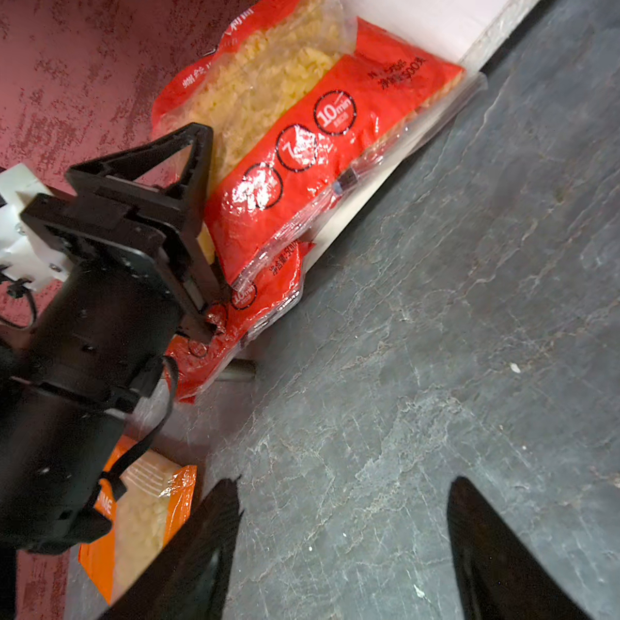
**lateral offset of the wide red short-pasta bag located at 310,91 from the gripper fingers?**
I'd say 12 millimetres to the left.

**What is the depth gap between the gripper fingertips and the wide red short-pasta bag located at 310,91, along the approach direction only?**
It's 155 millimetres.

